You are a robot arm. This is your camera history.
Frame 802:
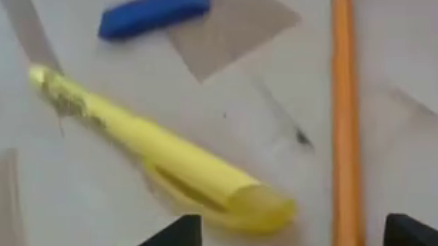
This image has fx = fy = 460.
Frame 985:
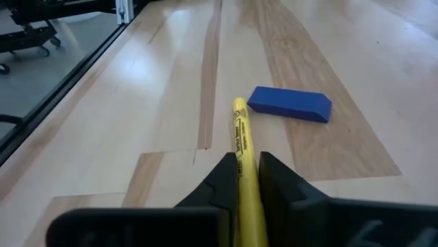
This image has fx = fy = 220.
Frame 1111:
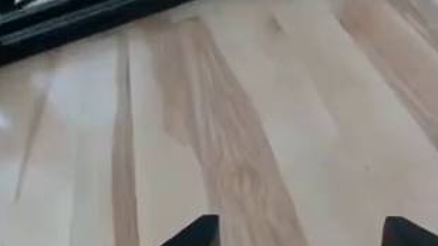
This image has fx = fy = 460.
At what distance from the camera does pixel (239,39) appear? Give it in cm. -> Roughly 40.1 cm.
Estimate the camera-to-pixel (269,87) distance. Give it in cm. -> Roughly 34.0 cm.
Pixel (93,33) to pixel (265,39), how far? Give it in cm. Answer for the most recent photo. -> Roughly 19.2 cm.
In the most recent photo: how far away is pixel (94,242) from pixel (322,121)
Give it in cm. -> Roughly 16.0 cm.
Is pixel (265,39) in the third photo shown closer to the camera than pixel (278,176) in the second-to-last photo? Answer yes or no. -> No.
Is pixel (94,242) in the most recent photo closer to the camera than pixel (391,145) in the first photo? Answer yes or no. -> No.
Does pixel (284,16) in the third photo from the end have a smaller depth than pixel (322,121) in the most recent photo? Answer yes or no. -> Yes.
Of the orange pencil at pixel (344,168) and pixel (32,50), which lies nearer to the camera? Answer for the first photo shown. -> The orange pencil at pixel (344,168).
